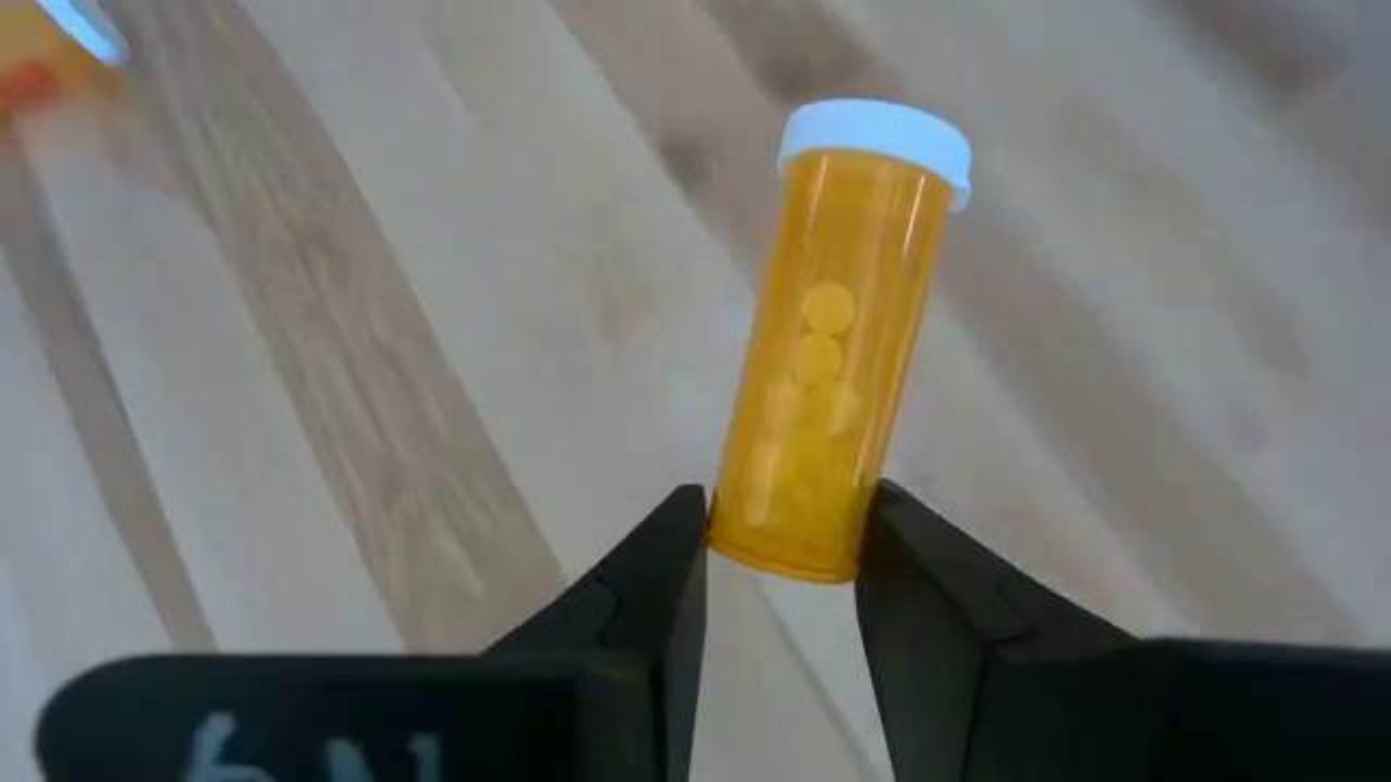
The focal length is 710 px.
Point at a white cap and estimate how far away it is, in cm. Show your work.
Pixel: (848, 122)
Edge pixels: (788, 124), (970, 165)
Size in pixels = sqrt((970 - 788)**2 + (165 - 124)**2) = 187 px
Actual size ~ 2.6 cm
Depth = focal length * actual size / size in pixels = 710 * 2.6 / 187 = 9.9 cm
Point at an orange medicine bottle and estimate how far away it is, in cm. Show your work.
Pixel: (876, 159)
Edge pixels: (794, 575), (888, 105)
Size in pixels = sqrt((888 - 794)**2 + (575 - 105)**2) = 479 px
Actual size ~ 6.5 cm
Depth = focal length * actual size / size in pixels = 710 * 6.5 / 479 = 9.6 cm
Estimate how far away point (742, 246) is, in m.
0.218
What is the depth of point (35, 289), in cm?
22.3
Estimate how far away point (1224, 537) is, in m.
0.189
